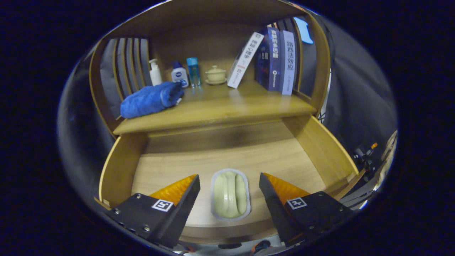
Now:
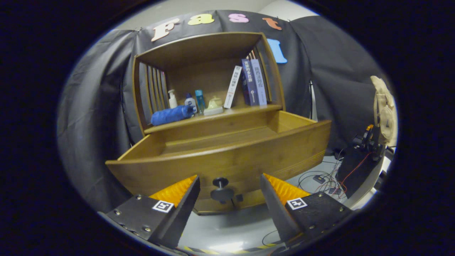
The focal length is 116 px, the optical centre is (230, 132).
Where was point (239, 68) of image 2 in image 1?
[260, 36]
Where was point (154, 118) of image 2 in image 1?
[123, 109]
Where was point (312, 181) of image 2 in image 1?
hidden
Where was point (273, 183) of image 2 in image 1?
on the gripper
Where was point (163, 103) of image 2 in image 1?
[141, 76]
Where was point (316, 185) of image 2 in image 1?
hidden
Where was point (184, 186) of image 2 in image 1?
on the gripper
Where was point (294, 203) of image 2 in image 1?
on the gripper
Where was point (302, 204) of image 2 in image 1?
on the gripper
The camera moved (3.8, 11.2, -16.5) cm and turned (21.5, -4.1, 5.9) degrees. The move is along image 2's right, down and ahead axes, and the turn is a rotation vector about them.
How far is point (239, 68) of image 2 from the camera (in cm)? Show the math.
Same point in image 1: (260, 36)
Lens distortion: too large to triangulate
Depth: about 49.6 cm
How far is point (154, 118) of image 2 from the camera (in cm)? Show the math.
Same point in image 1: (123, 109)
Lens distortion: too large to triangulate
Depth: about 39.8 cm
